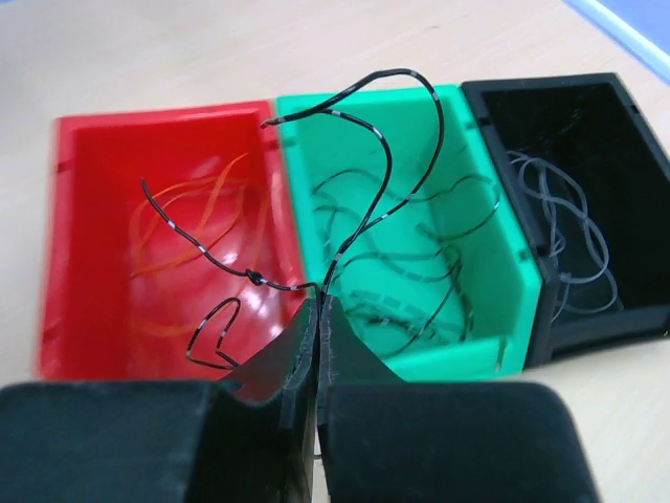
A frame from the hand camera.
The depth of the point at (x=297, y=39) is 386 mm.
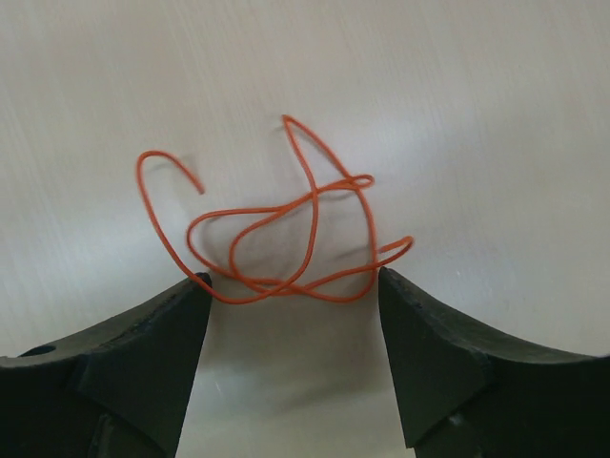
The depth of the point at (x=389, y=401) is 163 mm.
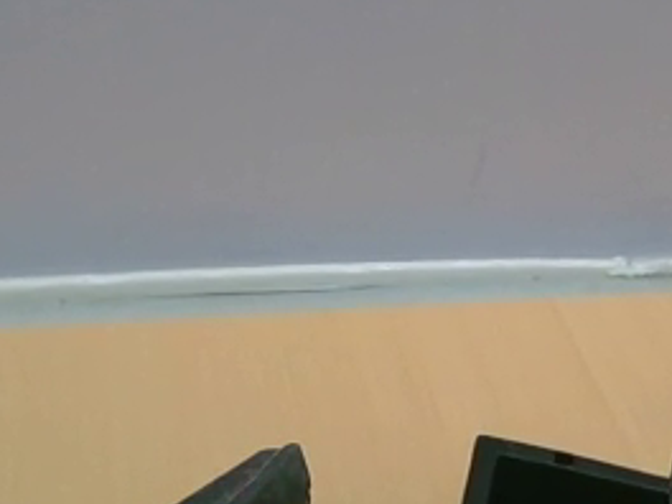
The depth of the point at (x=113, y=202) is 536 mm.
